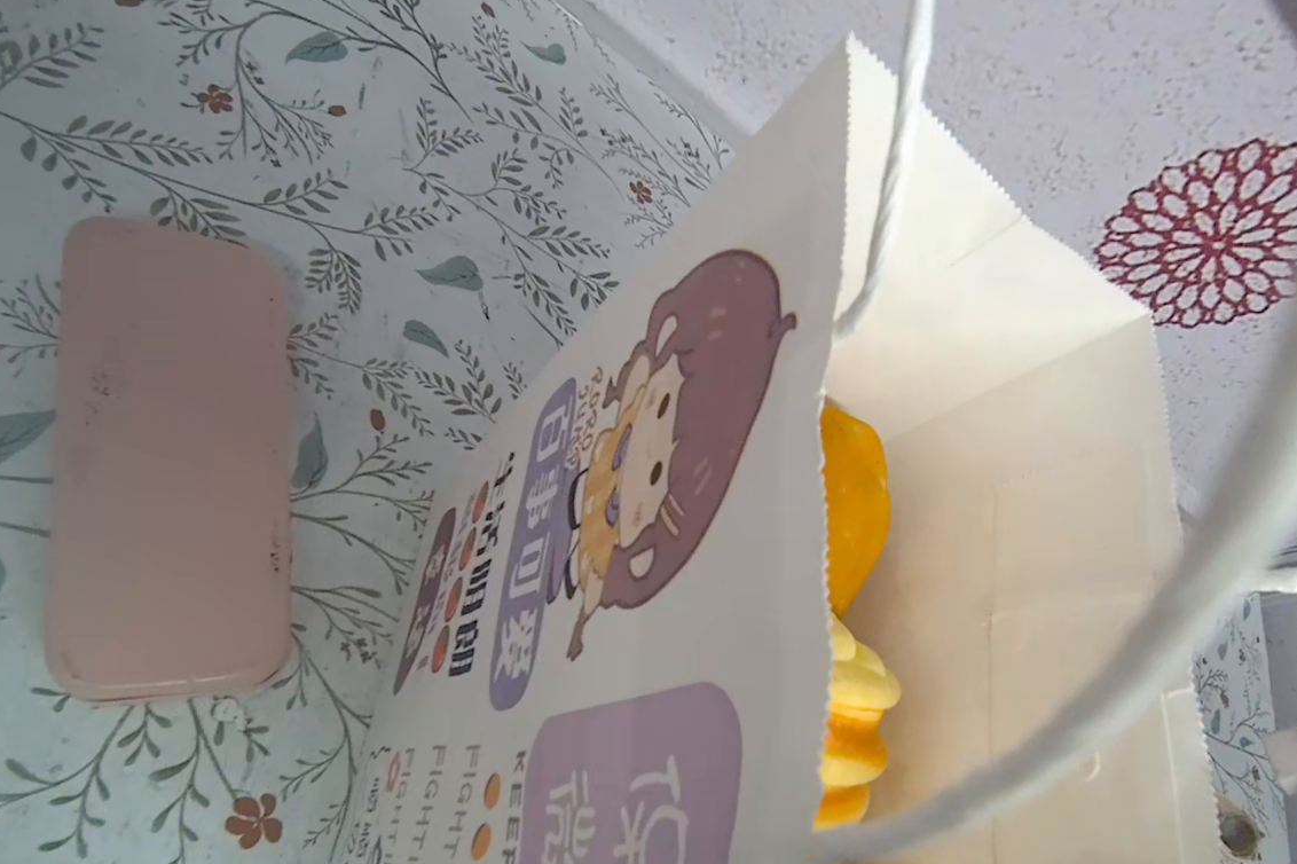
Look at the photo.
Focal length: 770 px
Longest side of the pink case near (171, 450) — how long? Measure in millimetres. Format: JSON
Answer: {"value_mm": 163}
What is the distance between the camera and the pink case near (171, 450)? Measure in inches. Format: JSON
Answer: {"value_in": 10.8}
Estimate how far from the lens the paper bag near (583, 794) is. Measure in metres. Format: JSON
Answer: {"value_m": 0.143}
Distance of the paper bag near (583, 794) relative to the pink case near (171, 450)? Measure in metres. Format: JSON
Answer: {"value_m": 0.228}
